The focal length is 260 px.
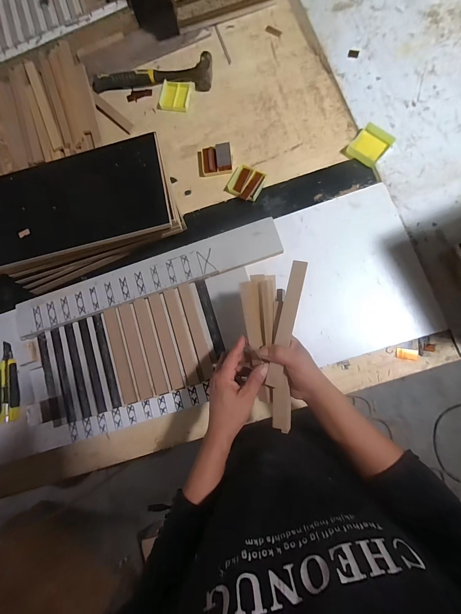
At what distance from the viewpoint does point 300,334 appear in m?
0.489

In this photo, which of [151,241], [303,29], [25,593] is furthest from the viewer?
[25,593]

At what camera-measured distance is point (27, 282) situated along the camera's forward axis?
550 mm

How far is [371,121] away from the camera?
0.527 metres

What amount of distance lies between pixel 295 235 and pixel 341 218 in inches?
3.62

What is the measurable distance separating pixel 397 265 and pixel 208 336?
373mm

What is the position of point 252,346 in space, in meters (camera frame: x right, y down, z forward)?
(0.034, 0.060, 0.397)

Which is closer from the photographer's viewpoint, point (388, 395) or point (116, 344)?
point (116, 344)

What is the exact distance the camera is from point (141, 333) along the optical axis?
1.658 ft

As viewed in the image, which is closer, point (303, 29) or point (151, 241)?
point (151, 241)

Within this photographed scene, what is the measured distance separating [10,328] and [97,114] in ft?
1.686

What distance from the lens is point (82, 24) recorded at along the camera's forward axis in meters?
0.603

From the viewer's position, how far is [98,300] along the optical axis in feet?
1.659

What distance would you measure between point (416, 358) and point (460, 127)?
1.526 feet

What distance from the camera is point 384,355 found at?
490mm

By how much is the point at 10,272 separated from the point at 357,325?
67.5 cm

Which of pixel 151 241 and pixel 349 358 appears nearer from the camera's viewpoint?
pixel 349 358

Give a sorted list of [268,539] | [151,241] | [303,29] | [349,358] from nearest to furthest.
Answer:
1. [268,539]
2. [349,358]
3. [151,241]
4. [303,29]

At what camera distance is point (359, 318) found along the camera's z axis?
48.6cm

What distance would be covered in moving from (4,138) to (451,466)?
1.921 meters

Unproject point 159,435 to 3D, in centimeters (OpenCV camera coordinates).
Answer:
(-14.0, 25.1, 51.4)

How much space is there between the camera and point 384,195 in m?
0.506

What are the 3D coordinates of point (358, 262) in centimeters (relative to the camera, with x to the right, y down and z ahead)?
(23.9, -8.3, 49.0)
